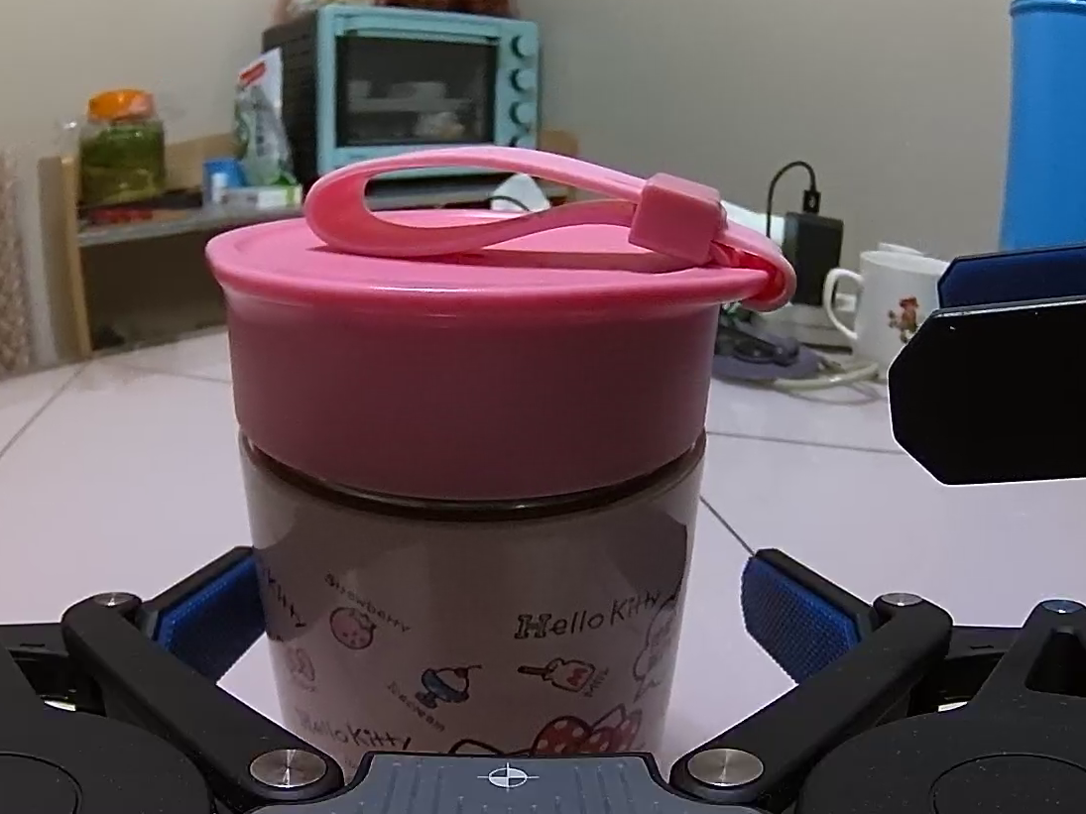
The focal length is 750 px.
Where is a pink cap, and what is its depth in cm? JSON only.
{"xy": [456, 357], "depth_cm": 8.5}
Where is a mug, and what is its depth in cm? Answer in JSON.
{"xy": [898, 281], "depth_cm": 44.7}
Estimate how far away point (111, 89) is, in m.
1.069
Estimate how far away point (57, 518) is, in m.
0.292
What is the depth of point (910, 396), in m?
0.074
